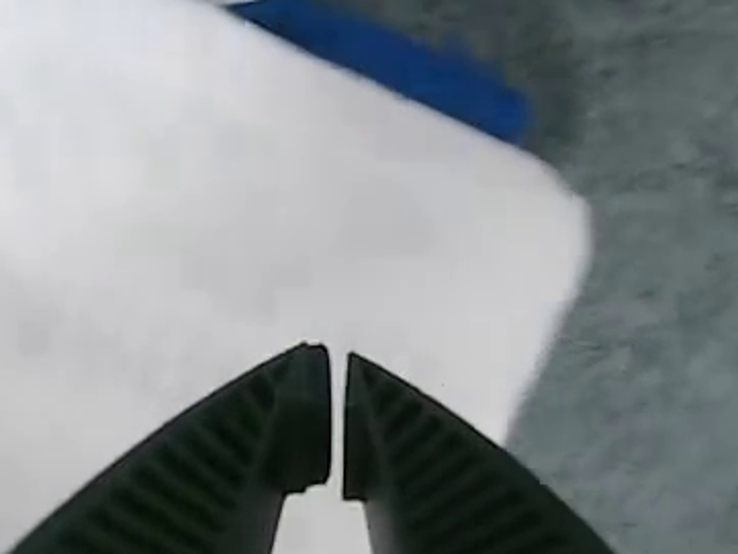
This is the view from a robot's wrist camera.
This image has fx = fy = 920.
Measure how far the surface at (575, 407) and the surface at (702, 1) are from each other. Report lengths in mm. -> Around 109 millimeters, point to point.
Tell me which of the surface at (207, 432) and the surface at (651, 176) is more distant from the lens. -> That's the surface at (651, 176).
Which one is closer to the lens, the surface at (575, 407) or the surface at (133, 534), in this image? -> The surface at (133, 534), I think.
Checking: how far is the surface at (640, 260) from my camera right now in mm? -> I'd estimate 237 millimeters.
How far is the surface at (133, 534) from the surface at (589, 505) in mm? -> roughly 176 millimeters
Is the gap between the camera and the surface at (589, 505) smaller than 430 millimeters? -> yes
